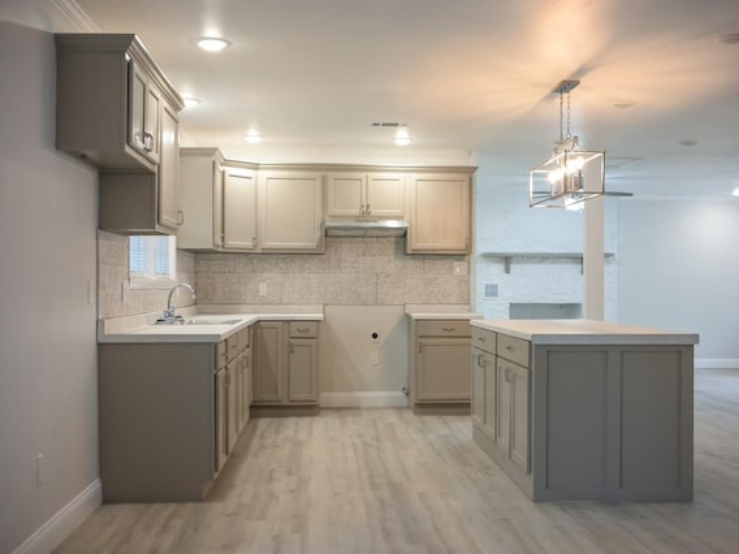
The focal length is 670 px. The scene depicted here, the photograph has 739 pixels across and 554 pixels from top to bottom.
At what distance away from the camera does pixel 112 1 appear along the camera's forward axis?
3054 millimetres

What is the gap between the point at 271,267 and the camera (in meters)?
6.34

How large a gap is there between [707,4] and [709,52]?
0.68 m

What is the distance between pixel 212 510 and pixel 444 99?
2952 mm

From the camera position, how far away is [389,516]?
10.7 feet

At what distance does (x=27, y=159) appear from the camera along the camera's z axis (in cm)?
267

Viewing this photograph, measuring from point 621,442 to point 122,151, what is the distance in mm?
2804

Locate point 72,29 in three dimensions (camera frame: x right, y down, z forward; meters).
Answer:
(-1.37, -1.14, 3.13)

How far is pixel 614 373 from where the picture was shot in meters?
3.44

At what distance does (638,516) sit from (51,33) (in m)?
3.48

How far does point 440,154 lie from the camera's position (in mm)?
6391

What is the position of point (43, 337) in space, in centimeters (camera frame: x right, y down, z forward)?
(-134, 25, 279)

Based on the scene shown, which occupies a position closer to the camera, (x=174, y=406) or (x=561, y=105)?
(x=174, y=406)

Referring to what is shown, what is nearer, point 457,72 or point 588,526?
point 588,526

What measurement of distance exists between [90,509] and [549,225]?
24.3ft

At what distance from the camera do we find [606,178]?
25.2 feet

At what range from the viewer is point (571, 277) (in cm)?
935

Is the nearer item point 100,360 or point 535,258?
point 100,360

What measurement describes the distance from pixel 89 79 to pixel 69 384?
4.47 ft

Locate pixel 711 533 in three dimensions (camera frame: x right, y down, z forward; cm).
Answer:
(154, 116, 299)

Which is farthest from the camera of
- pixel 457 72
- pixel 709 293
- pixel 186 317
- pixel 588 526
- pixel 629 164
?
pixel 709 293

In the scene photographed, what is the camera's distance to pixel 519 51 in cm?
360

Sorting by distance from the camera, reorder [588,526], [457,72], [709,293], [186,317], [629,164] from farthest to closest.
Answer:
[709,293], [629,164], [186,317], [457,72], [588,526]
